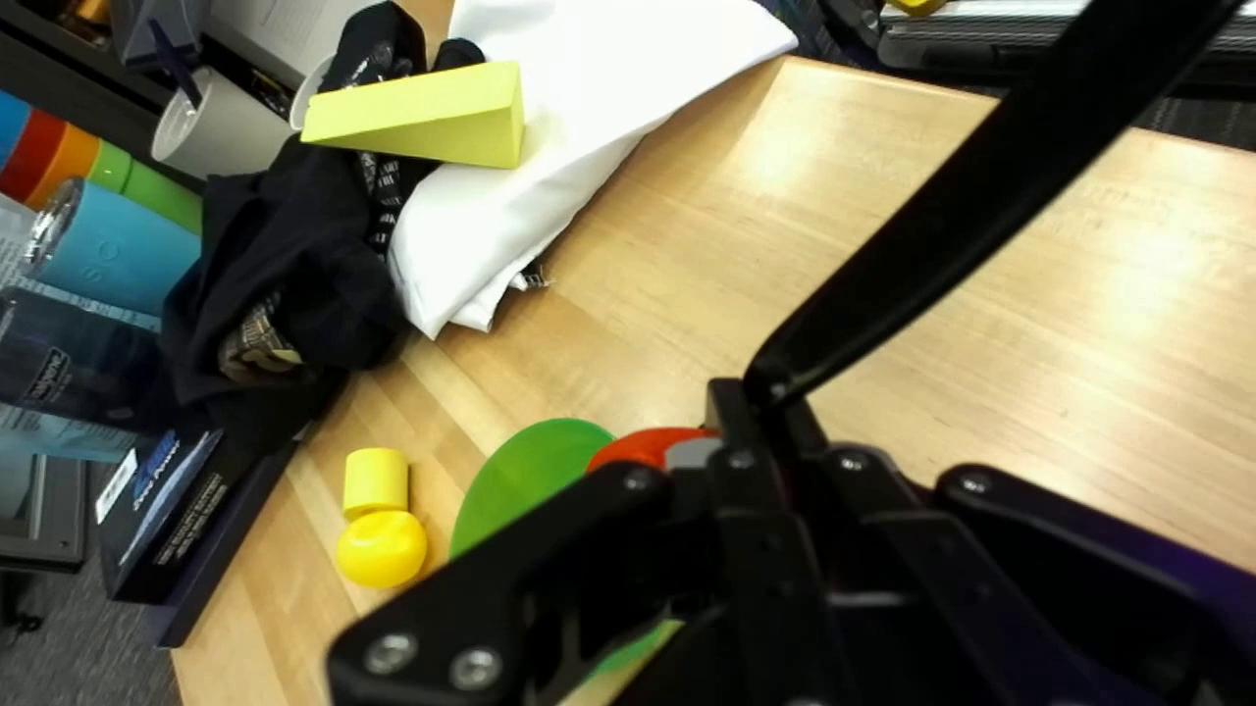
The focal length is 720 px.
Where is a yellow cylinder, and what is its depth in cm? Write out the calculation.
Position in the image: (377, 469)
Opposite edges: (344, 484), (407, 484)
Span in pixels = 407 - 344 = 63 px
Real span ≈ 3.7 cm
Distance = focal length * real span / span in pixels = 720 * 3.7 / 63 = 42.3 cm
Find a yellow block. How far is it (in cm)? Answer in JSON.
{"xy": [443, 116], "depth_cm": 44.6}
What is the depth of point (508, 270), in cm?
44.6
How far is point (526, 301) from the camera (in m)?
0.46
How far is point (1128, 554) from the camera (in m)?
0.10
